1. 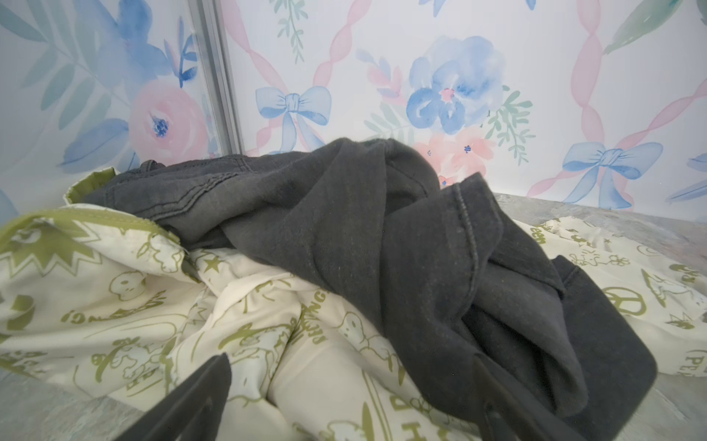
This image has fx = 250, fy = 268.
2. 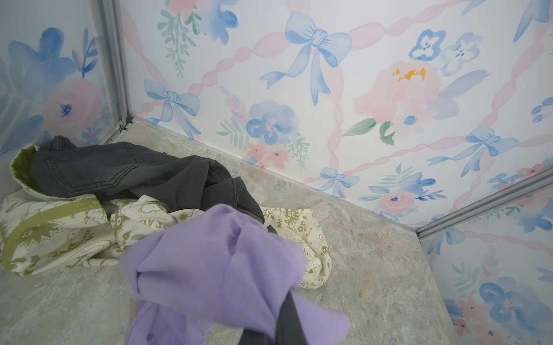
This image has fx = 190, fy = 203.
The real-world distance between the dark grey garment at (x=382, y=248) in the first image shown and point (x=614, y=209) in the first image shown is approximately 556 mm.
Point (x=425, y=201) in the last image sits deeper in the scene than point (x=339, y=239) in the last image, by 116 mm.
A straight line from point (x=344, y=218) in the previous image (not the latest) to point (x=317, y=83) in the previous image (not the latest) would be 380 mm long.
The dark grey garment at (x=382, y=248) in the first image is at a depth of 130 mm.
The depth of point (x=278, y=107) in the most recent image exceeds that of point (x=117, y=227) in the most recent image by 227 mm.
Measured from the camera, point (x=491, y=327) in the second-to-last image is 127 mm away.
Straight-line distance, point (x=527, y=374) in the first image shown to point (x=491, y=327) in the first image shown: 24 mm.
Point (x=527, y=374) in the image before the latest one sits 119 mm from the camera.
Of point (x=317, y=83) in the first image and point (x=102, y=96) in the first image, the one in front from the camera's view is point (x=102, y=96) in the first image.
